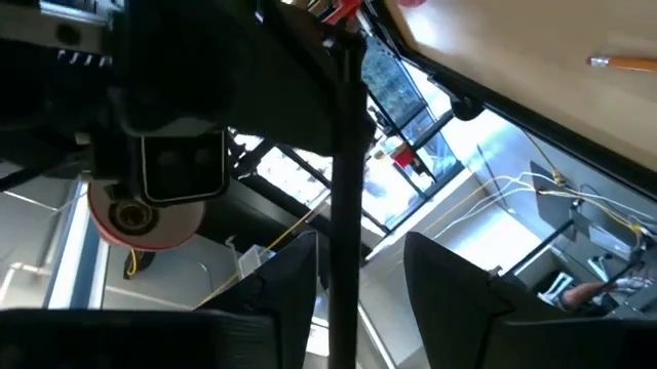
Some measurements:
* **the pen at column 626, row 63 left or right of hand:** Right
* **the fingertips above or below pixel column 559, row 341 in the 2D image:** Above
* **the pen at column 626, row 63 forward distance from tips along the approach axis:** 17.4cm
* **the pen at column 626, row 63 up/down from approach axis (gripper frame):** 6.0cm up
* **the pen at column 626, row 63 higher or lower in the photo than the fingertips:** Higher
